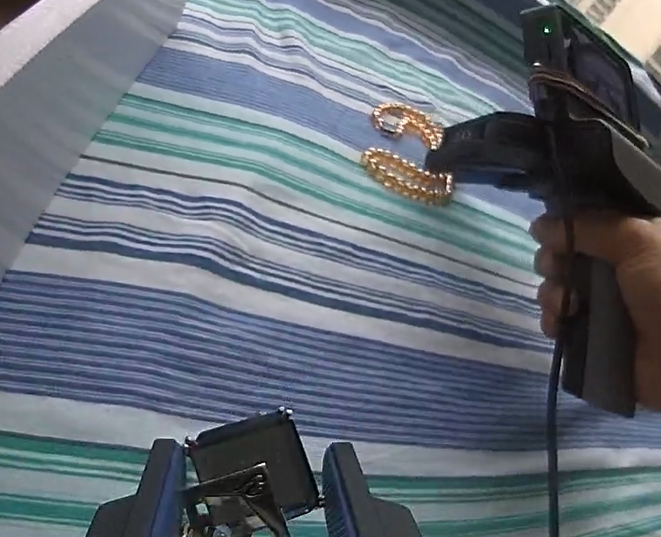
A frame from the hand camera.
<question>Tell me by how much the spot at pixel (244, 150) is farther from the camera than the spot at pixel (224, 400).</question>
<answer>~9.7 cm</answer>
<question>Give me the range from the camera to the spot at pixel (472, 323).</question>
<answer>~30.7 cm</answer>
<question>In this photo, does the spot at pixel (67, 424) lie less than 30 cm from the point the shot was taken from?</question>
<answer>yes</answer>
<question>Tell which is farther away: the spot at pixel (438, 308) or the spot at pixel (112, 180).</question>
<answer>the spot at pixel (438, 308)</answer>
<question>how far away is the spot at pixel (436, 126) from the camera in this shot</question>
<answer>~43.4 cm</answer>
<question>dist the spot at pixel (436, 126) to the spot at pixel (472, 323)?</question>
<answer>~19.5 cm</answer>
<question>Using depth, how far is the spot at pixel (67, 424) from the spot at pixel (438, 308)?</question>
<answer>~20.4 cm</answer>
